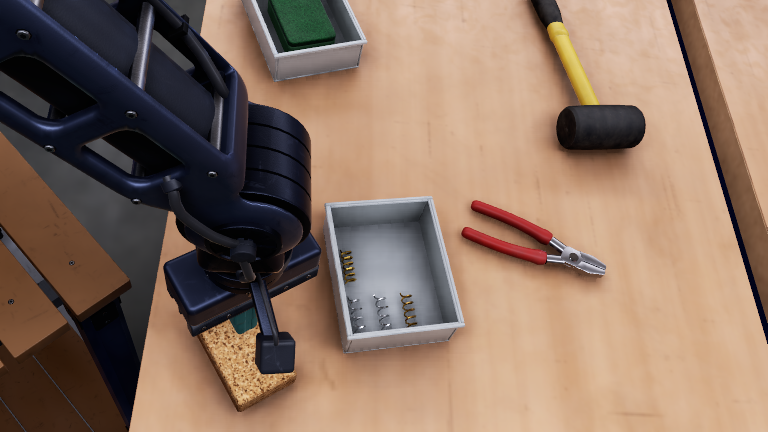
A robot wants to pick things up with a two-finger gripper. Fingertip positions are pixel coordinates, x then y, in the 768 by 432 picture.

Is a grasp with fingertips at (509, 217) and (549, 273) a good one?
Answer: No

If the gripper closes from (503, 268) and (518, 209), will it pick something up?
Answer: Yes

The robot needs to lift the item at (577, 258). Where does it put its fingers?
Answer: [[526, 271], [539, 224]]

